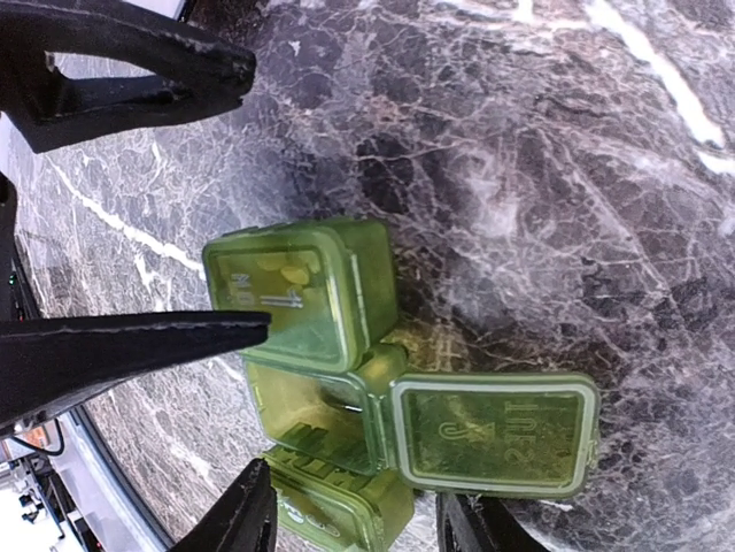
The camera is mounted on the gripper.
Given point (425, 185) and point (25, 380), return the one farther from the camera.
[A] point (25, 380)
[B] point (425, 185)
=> [B] point (425, 185)
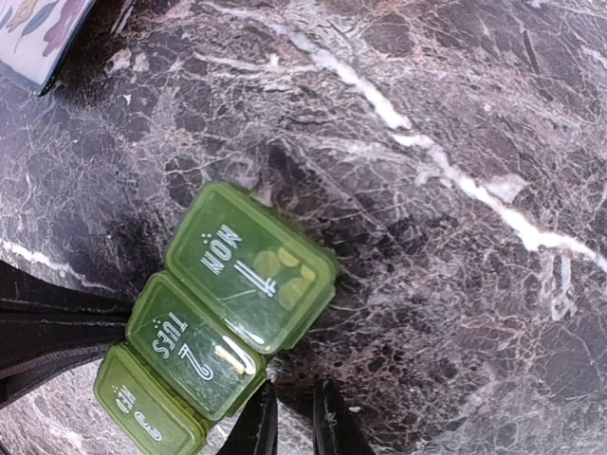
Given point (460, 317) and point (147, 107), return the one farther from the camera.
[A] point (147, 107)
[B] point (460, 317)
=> [A] point (147, 107)
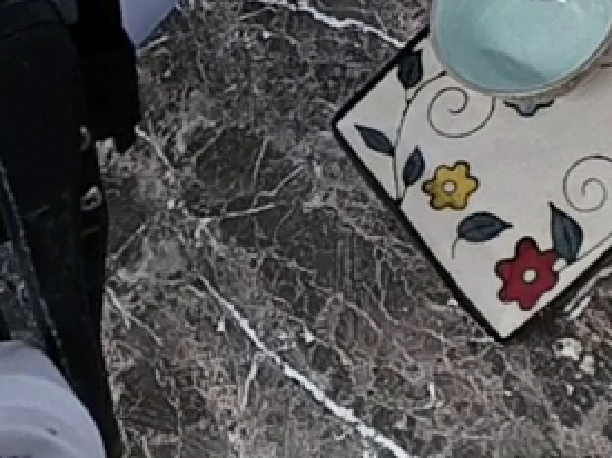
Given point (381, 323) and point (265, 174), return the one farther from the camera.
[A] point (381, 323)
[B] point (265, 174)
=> [B] point (265, 174)
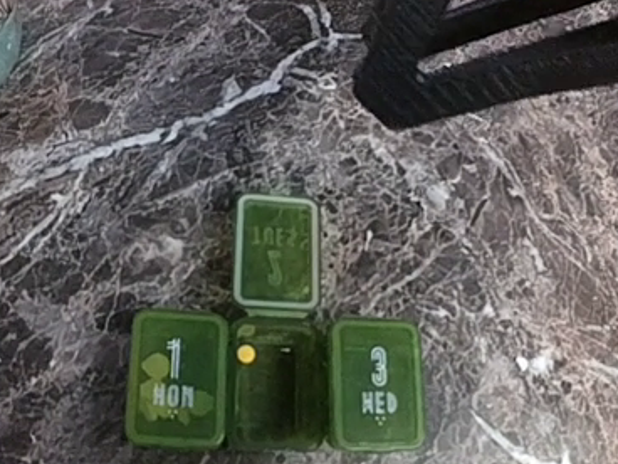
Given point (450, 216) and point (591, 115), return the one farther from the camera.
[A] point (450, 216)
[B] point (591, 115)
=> [B] point (591, 115)
